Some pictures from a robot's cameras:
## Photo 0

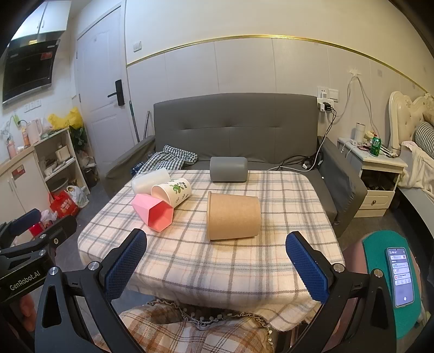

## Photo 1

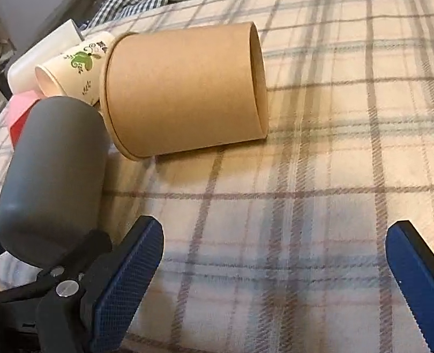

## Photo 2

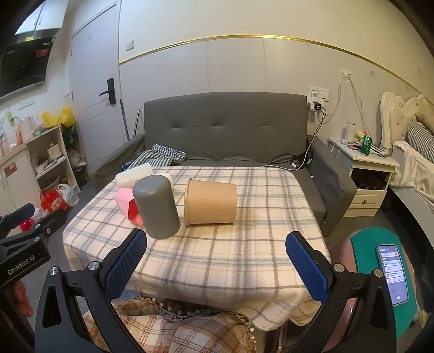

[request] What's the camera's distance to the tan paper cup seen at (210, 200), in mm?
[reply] 277
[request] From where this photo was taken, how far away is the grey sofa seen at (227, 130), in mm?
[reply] 1039
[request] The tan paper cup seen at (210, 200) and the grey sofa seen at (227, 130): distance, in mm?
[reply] 849
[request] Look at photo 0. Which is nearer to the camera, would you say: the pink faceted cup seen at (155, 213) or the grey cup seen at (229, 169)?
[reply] pink faceted cup
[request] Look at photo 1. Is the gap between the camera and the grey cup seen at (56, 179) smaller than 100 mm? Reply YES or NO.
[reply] NO.
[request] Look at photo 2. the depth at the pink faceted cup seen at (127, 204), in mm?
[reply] 291
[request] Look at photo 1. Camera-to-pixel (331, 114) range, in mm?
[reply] 208
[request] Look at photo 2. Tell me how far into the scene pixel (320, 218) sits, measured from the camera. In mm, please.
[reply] 644
